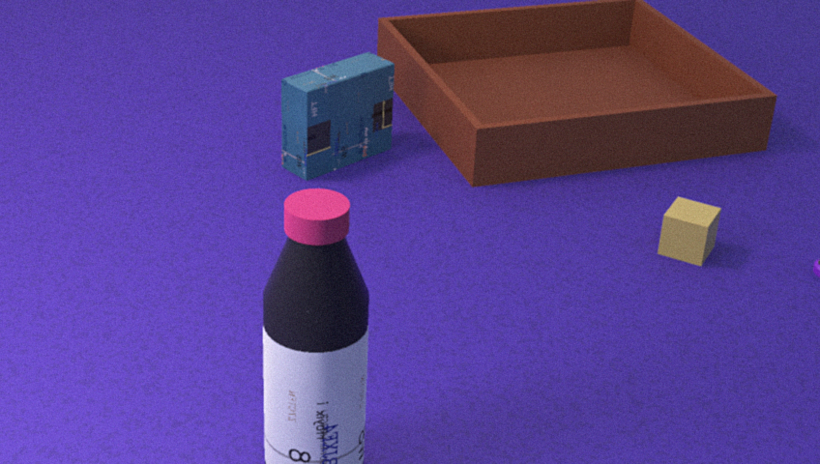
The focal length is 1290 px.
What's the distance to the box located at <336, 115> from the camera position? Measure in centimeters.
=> 95.3 centimetres
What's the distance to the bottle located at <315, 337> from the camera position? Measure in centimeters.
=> 60.0 centimetres
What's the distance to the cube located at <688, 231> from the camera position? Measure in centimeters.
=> 87.0 centimetres
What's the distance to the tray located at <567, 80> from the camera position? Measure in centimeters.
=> 113.9 centimetres
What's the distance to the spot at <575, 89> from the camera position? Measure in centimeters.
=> 112.3 centimetres
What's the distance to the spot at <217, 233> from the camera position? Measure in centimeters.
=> 88.7 centimetres
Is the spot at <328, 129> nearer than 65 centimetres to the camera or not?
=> no
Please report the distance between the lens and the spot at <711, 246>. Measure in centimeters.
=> 89.0 centimetres
